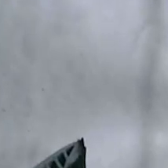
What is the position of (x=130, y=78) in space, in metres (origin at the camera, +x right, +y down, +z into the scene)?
(0.018, -0.002, 0.136)

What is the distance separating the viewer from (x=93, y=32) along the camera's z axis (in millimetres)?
136

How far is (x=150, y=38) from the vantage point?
0.134 m

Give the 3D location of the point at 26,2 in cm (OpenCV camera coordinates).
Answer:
(-2.1, -3.0, 13.7)

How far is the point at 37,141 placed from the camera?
0.142 m

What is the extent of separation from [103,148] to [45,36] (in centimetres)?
4.9

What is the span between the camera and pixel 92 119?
0.139 meters

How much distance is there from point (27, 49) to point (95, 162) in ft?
0.171

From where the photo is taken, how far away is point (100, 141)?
0.140 meters

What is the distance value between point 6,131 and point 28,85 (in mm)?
21

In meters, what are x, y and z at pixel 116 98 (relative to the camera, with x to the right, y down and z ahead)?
(0.013, 0.006, 0.137)

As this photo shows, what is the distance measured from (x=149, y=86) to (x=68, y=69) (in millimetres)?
32

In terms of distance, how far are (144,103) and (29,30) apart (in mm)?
52

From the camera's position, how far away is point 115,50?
136mm

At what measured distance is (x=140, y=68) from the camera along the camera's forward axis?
0.135m

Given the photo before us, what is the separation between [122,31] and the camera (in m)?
0.135

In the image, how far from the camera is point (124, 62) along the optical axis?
0.136 m
